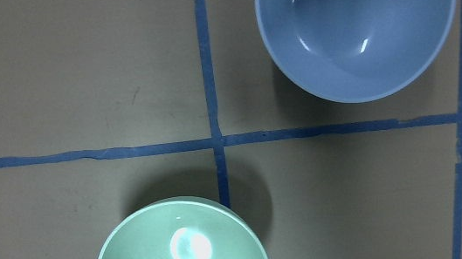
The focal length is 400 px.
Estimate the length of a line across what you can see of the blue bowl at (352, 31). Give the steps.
Physical span ≈ 14.1 cm
Edge pixels: (261, 34), (446, 34)
Apparent span = 446 - 261 = 185 px
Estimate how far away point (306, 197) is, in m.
0.410
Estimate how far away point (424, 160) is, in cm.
40.6
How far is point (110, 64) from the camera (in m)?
0.366
